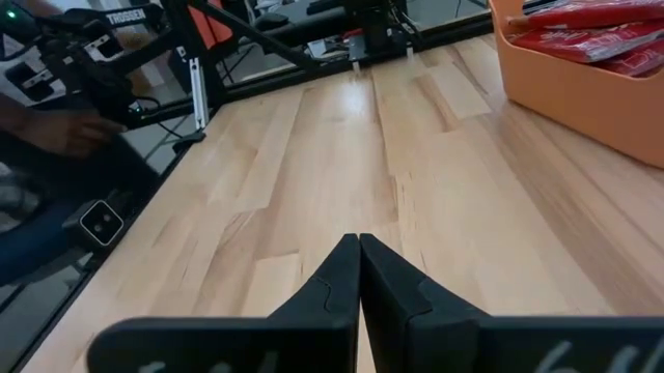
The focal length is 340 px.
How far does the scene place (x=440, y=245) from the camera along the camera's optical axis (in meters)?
0.27

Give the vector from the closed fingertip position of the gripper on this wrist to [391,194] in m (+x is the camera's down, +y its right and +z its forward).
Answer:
(-0.013, 0.051, 0.228)

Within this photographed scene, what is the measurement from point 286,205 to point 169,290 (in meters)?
0.14

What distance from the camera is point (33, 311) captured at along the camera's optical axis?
33.3 cm

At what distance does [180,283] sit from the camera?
31.0cm

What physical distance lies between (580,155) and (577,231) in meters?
0.10

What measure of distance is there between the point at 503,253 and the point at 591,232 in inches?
2.53

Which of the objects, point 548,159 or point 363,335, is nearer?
point 363,335

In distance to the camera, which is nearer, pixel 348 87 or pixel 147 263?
pixel 147 263

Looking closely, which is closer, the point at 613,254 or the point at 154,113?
the point at 613,254

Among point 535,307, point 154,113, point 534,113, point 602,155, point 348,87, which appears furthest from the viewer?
point 154,113

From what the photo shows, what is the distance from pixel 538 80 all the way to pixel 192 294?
39.5 centimetres

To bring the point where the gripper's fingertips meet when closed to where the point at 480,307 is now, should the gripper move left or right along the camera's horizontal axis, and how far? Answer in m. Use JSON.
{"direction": "right", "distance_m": 0.089}

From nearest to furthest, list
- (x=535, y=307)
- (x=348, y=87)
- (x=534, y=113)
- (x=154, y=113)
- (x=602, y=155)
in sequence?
(x=535, y=307)
(x=602, y=155)
(x=534, y=113)
(x=348, y=87)
(x=154, y=113)

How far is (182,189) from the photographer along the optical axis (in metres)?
0.47

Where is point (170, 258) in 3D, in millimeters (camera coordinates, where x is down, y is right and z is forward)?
(72, -164, 344)

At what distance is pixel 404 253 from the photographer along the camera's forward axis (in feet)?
0.89

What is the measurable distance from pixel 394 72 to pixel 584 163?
0.39m

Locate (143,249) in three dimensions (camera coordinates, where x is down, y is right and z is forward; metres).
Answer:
(0.067, -0.206, 0.369)

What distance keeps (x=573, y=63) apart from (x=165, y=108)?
2.514ft

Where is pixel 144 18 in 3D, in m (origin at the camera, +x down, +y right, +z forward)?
(-0.349, -0.380, 0.683)

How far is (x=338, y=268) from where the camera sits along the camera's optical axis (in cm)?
7.8

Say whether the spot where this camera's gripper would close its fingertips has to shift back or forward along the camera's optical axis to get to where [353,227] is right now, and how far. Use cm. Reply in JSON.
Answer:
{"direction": "forward", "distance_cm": 20.3}

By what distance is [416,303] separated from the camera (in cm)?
6.3

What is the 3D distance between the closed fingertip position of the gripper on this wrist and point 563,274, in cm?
18.9

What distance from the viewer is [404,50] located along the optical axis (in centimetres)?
66.6

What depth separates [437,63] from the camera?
0.60 metres
